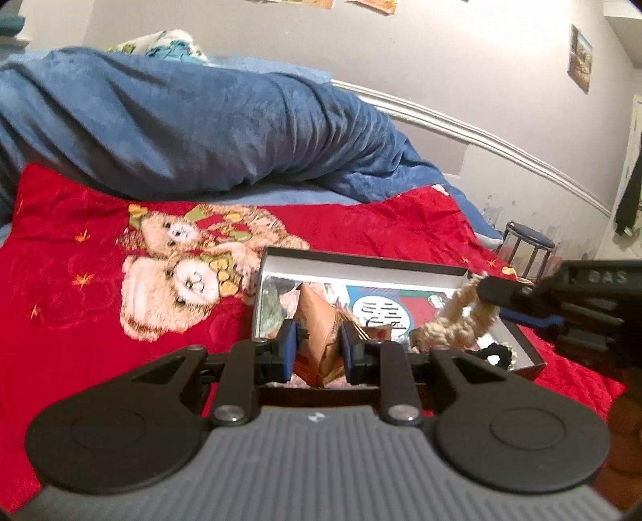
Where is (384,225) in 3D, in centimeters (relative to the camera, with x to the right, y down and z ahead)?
(14.8, -6.5, 63.9)

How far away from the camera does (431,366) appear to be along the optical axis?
0.087 m

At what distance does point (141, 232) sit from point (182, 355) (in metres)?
0.384

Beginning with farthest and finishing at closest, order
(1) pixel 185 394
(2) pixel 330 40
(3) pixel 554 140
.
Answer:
(3) pixel 554 140
(2) pixel 330 40
(1) pixel 185 394

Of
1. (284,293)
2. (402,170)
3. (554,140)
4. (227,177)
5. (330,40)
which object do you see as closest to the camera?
(284,293)

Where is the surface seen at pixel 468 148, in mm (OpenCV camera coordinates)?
(735, -514, 1253)

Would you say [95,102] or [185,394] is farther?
[95,102]

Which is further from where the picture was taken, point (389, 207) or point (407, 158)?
point (407, 158)

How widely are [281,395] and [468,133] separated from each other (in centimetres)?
143.2

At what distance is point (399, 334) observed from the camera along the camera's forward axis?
0.323 m

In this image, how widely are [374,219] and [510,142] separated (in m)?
1.224

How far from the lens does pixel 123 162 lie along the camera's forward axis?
42.6 centimetres

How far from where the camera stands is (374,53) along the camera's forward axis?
100.2cm

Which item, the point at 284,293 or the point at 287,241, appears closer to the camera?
the point at 284,293

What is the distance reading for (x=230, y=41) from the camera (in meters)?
0.890

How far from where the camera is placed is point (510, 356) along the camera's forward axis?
0.255 meters

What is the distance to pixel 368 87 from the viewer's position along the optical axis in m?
1.070

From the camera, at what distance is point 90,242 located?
334 mm

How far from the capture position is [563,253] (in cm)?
177.1

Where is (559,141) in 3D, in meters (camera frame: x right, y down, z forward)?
(1.531, -0.713, 1.312)

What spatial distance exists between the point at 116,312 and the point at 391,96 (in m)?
1.223

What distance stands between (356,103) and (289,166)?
0.239 metres

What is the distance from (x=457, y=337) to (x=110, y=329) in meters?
0.299
